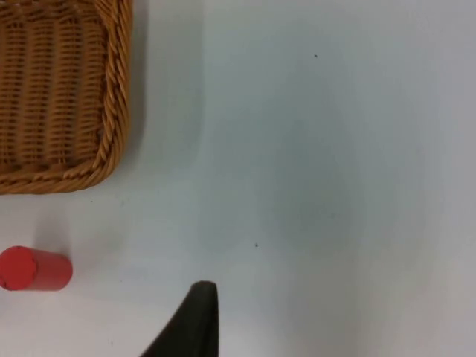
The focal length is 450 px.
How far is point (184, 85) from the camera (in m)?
0.39
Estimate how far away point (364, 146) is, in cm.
37.1
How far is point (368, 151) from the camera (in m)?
0.37
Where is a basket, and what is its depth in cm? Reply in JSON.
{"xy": [65, 48], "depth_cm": 39.4}
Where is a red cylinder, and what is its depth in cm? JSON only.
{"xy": [27, 268], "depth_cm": 29.9}
